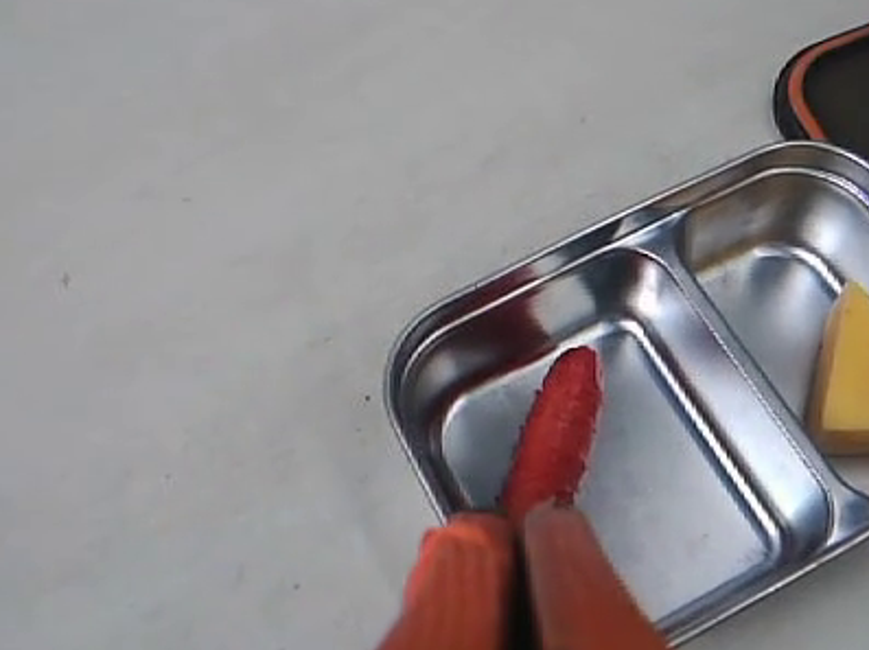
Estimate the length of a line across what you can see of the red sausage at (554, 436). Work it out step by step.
True size ≈ 2.8 cm
Opposite edges: (524, 426), (590, 448)
Apparent size = √((590 - 524)² + (448 - 426)²) = 70 px
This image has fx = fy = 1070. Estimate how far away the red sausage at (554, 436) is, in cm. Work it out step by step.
Distance = focal length × true size / apparent size = 1070 × 2.8 / 70 = 42.8 cm
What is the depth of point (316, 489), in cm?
44.1
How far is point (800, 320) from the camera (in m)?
0.472
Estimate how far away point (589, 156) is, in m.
0.517
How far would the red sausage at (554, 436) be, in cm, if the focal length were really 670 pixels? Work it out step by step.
Distance = focal length × true size / apparent size = 670 × 2.8 / 70 = 26.8 cm
